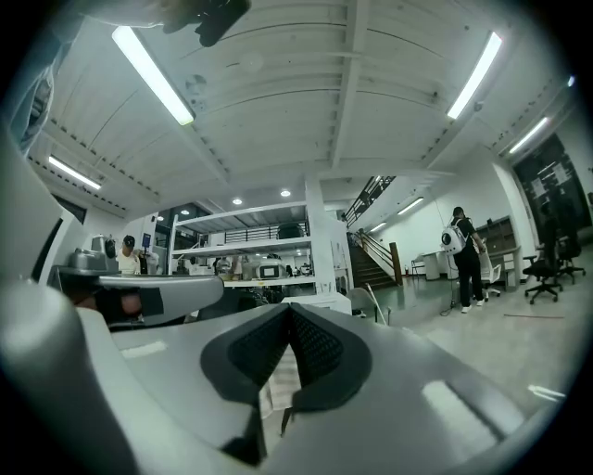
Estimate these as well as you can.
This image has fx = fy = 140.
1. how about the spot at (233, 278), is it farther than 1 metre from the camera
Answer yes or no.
yes
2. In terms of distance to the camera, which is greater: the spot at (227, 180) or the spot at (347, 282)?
the spot at (347, 282)
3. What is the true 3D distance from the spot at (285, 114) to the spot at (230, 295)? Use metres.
around 2.09 metres
